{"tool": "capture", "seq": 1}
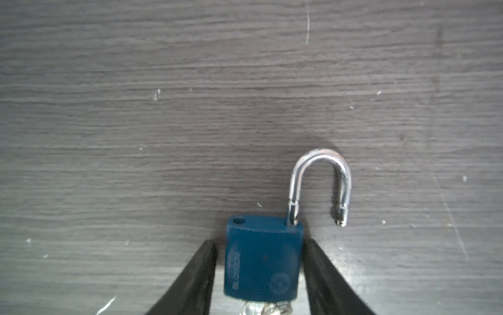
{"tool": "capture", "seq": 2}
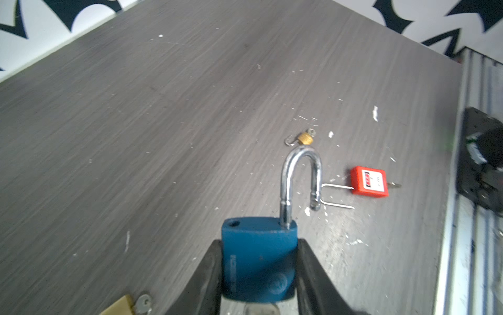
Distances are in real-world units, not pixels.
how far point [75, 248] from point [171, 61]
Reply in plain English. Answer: 0.306 meters or so.
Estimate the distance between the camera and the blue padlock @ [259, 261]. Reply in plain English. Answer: 0.084 meters, roughly.
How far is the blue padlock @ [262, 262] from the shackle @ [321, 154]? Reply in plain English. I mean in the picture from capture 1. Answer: Close to 0.057 meters.
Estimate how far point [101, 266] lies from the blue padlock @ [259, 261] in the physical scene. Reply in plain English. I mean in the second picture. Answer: The distance is about 0.239 meters.
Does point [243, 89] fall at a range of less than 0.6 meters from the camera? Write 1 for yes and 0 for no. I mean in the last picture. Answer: 1
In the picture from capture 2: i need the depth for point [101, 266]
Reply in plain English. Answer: Point [101, 266] sits about 0.209 meters away.
